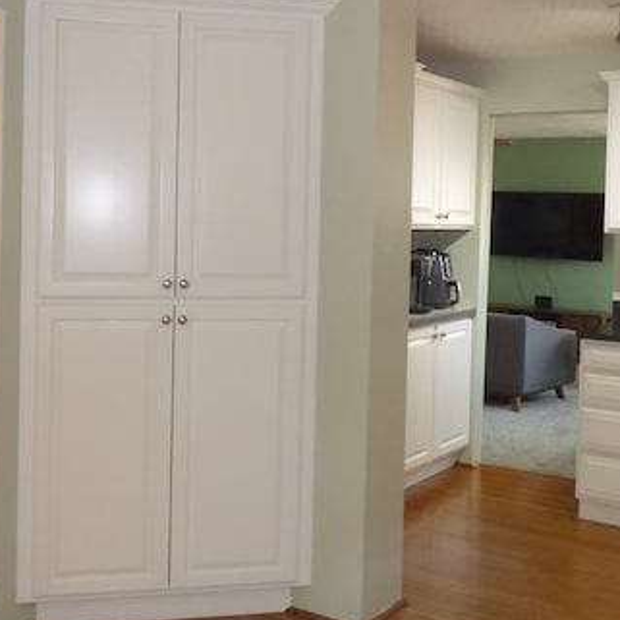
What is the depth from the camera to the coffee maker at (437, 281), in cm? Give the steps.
Edges: (434, 249), (434, 310)
True span parallel to the image plane ≈ 35.1 cm
Apparent span = 310 - 249 = 61 px
Focal length ≈ 920 px
Distance from the camera = focal length × true span / apparent span = 920 × 35.1 / 61 = 529.4 cm
